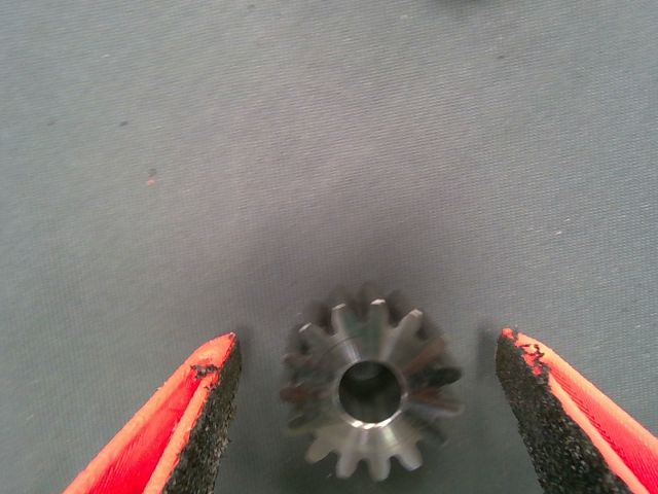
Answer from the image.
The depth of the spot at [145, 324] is 11 cm.
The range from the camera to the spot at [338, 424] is 9 cm.
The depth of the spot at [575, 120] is 11 cm.
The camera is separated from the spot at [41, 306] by 11 cm.
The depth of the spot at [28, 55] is 10 cm.
